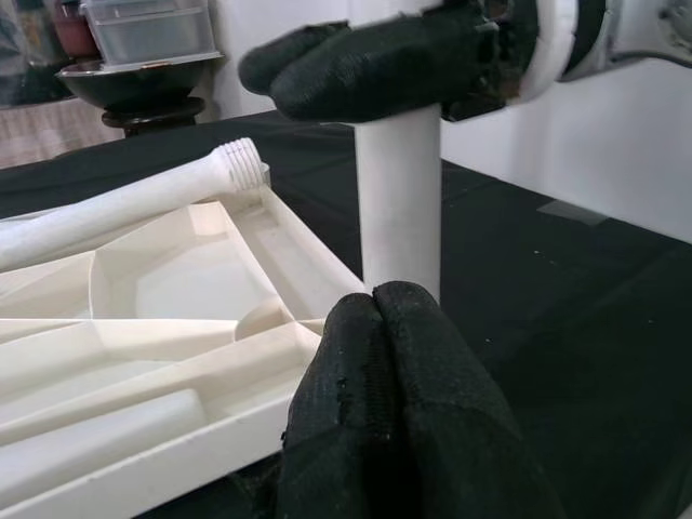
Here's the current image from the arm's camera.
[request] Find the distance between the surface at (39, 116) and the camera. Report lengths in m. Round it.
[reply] 1.09
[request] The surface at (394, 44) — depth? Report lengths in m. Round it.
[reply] 0.13
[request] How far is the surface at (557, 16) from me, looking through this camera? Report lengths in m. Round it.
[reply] 0.15
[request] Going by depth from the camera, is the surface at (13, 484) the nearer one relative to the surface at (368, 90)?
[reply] no
